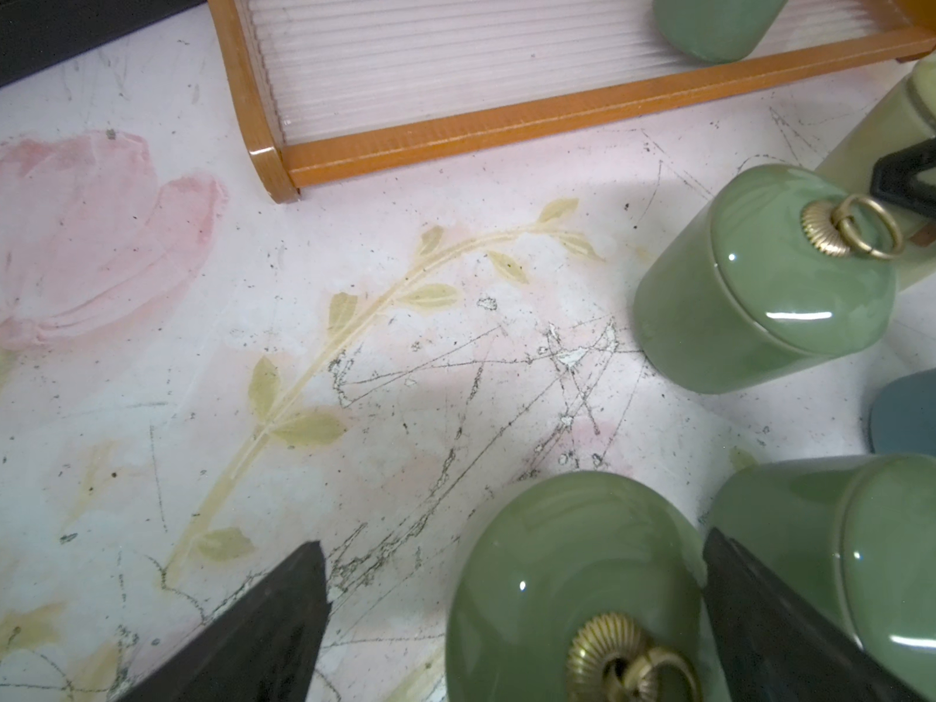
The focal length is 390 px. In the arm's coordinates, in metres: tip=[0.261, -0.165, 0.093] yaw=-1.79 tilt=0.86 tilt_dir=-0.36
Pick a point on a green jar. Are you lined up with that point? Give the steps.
Green jar: pixel (852, 525)
Going straight down, the gripper lands at: (519, 563)
Gap right in the image ≈ 0.096 m
Gap up in the image ≈ 0.008 m
Image right, in the arm's axes = (cos(yaw), sin(yaw)) = (cos(-1.79), sin(-1.79)) = (-0.217, -0.976)
Image up, in the arm's axes = (-sin(yaw), cos(yaw)) = (0.976, -0.217)
Move = gap right × image right + gap up × image up = 0.096 × (-0.217, -0.976) + 0.008 × (0.976, -0.217) = (-0.013, -0.095) m
New position = tip + move = (0.261, -0.165) + (-0.013, -0.095) = (0.248, -0.260) m
Length of the move = √((-0.013)² + (-0.095)²) = 0.096 m
Lined up (within 0.02 m)? 0.096 ≥ 0.02, so no
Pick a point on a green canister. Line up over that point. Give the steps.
Green canister: pixel (770, 288)
Going straight down, the gripper lands at: (519, 563)
Gap right in the image ≈ 0.086 m
Gap up in the image ≈ 0.078 m
Image right, in the arm's axes = (cos(yaw), sin(yaw)) = (cos(-1.79), sin(-1.79)) = (-0.217, -0.976)
Image up, in the arm's axes = (-sin(yaw), cos(yaw)) = (0.976, -0.217)
Move = gap right × image right + gap up × image up = 0.086 × (-0.217, -0.976) + 0.078 × (0.976, -0.217) = (0.057, -0.101) m
New position = tip + move = (0.261, -0.165) + (0.057, -0.101) = (0.318, -0.266) m
Length of the move = √(0.057² + (-0.101)²) = 0.116 m
Lined up already (within 0.02 m)? 0.116 ≥ 0.02, so no
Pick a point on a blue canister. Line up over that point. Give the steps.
Blue canister: pixel (930, 417)
Going straight down, the gripper lands at: (519, 563)
Gap right in the image ≈ 0.203 m
Gap up in the image ≈ 0.048 m
Image right, in the arm's axes = (cos(yaw), sin(yaw)) = (cos(-1.79), sin(-1.79)) = (-0.217, -0.976)
Image up, in the arm's axes = (-sin(yaw), cos(yaw)) = (0.976, -0.217)
Move = gap right × image right + gap up × image up = 0.203 × (-0.217, -0.976) + 0.048 × (0.976, -0.217) = (0.003, -0.209) m
New position = tip + move = (0.261, -0.165) + (0.003, -0.209) = (0.264, -0.374) m
Length of the move = √(0.003² + (-0.209)²) = 0.209 m
Lined up already (within 0.02 m)? 0.209 ≥ 0.02, so no
